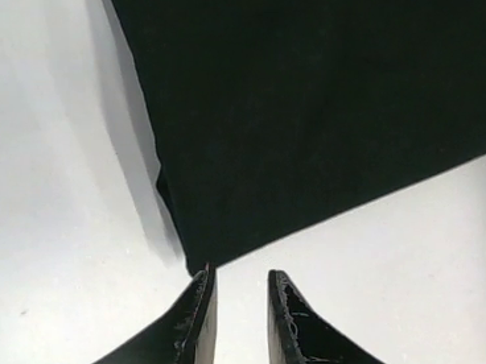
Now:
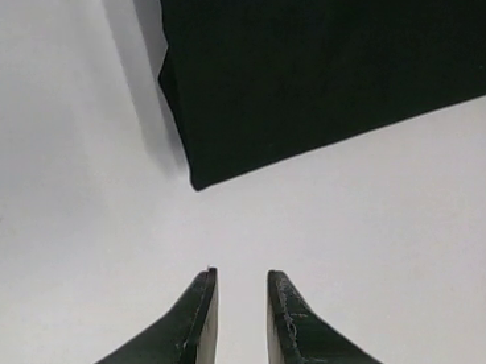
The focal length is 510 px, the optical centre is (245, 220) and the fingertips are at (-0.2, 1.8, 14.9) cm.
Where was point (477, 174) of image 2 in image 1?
[452, 239]
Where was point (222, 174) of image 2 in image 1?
[214, 258]
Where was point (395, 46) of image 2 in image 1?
[361, 141]
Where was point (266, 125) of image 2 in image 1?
[250, 218]
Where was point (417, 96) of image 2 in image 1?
[386, 179]
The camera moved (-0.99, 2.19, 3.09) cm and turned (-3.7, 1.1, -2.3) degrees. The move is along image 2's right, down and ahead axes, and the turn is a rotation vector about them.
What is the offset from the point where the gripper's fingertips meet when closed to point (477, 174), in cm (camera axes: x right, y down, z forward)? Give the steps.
Same point in image 1: (452, 239)
Lens distortion: small
With the camera's turn undone = (452, 239) rotated by (3.7, -1.1, 2.3) degrees = (440, 214)
Parallax in y = 214 − 174 = 40 px
Pixels from centre = 214 − 220 = -6 px
Depth = (focal length × move down − pixels from centre × move ahead) ÷ parallax = (510 × 2.19 − (-6) × 3.09) ÷ 40 = (1116.9 − (-18.54)) ÷ 40 = 1135.44 ÷ 40 = 28.4 cm
Right of the camera = (x − centre x) × depth ÷ focal length = (477 − 245) × 28.4 ÷ 510 = 12.9 cm
Down from the camera = (y − centre y) × depth ÷ focal length = (174 − 220) × 28.4 ÷ 510 = -2.6 cm
From the fingertips = (right, down, depth) − fingertips = (12.9, -2.6, 28.4) − (-0.2, 1.8, 14.9) = (13.1, -4.4, 13.5) cm
Is that point where the fingertips would close? no
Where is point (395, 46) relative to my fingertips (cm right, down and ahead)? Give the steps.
Same point in image 1: (361, 141)
Lens distortion: small
With the camera's turn undone = (361, 141) rotated by (3.7, -1.1, 2.3) degrees = (356, 112)
Parallax in y = 112 − 46 = 66 px
Pixels from centre = 112 − 220 = -108 px
Depth = (focal length × move down − pixels from centre × move ahead) ÷ parallax = (510 × 2.19 − (-108) × 3.09) ÷ 66 = (1116.9 − (-333.72)) ÷ 66 = 1450.62 ÷ 66 = 22.0 cm
Right of the camera = (x − centre x) × depth ÷ focal length = (395 − 245) × 22.0 ÷ 510 = 6.5 cm
Down from the camera = (y − centre y) × depth ÷ focal length = (46 − 220) × 22.0 ÷ 510 = -7.5 cm
From the fingertips = (right, down, depth) − fingertips = (6.5, -7.5, 22.0) − (-0.2, 1.8, 14.9) = (6.7, -9.3, 7.1) cm
Is that point where the fingertips would close? no
